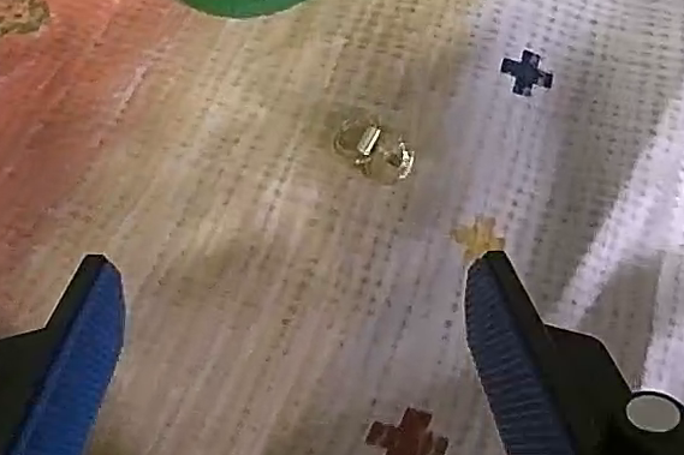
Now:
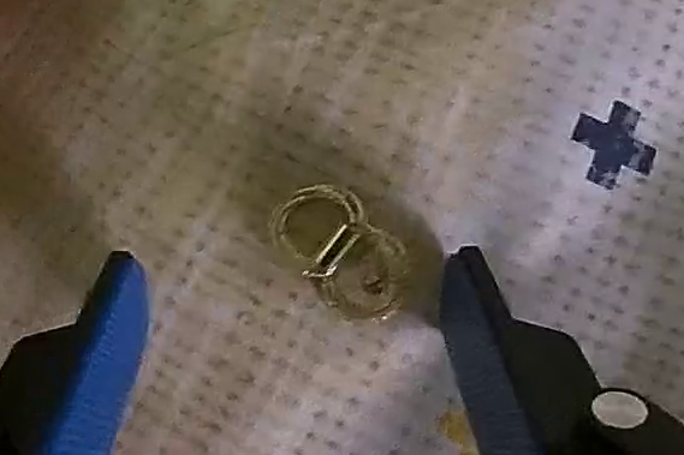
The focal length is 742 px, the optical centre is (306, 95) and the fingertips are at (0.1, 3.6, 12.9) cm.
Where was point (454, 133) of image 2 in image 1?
[432, 75]
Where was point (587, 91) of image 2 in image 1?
[506, 46]
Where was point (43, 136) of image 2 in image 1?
[182, 118]
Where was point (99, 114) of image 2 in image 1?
[216, 100]
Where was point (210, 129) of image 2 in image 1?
[286, 97]
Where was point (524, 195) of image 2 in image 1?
[478, 101]
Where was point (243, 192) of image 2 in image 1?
[312, 128]
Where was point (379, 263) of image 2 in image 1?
[399, 151]
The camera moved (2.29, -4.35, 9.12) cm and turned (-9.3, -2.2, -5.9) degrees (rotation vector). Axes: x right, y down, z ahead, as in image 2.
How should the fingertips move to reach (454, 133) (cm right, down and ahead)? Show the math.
Same point in image 1: (432, 75)
Lens distortion: small
Corrected for the turn = (432, 75) rotated by (9.3, 2.2, 5.9) degrees = (472, -33)
Shift in y = -33 - 133 = -166 px
Pixels from centre = -33 - 95 = -128 px
Depth = (focal length * move down - pixels from centre * move ahead) / shift = (742 * (-4.35) - (-128) * 9.12) / (-166) = (-3227.7 - (-1167.36)) / (-166) = -2060.34 / (-166) = 12.4 cm
Right of the camera = (x - centre x) * depth / focal length = (454 - 306) * 12.4 / 742 = 2.5 cm
Down from the camera = (y - centre y) * depth / focal length = (133 - 95) * 12.4 / 742 = 0.6 cm
From the fingertips = (right, down, depth) - fingertips = (2.5, 0.6, 12.4) - (0.1, 3.6, 12.9) = (2.4, -3.0, -0.5) cm
Is that point where the fingertips would close? no
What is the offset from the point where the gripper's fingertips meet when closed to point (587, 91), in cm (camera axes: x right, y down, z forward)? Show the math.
Same point in image 1: (506, 46)
Lens distortion: significant, but it mostly cancels in the depth
Corrected for the turn = (506, 46) rotated by (9.3, 2.2, 5.9) degrees = (552, -55)
Shift in y = -55 - 91 = -146 px
Pixels from centre = -55 - 95 = -150 px
Depth = (focal length * move down - pixels from centre * move ahead) / shift = (742 * (-4.35) - (-150) * 9.12) / (-146) = (-3227.7 - (-1368)) / (-146) = -1859.7 / (-146) = 12.7 cm
Right of the camera ≈ 5.1 cm
Down from the camera ≈ -0.1 cm
From the fingertips = (right, down, depth) - fingertips = (5.1, -0.1, 12.7) - (0.1, 3.6, 12.9) = (5.0, -3.7, -0.2) cm
Is that point where the fingertips would close? no
